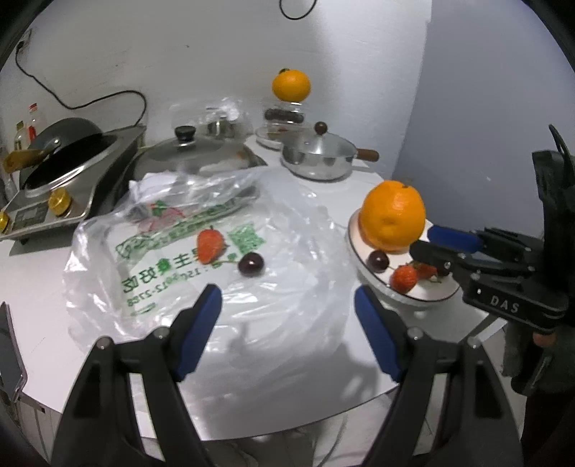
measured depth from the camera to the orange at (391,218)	24.5 cm.
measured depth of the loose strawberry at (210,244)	24.7 cm.
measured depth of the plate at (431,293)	23.1 cm.
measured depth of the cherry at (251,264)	23.6 cm.
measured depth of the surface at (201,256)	24.7 cm.
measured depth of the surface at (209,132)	51.6 cm.
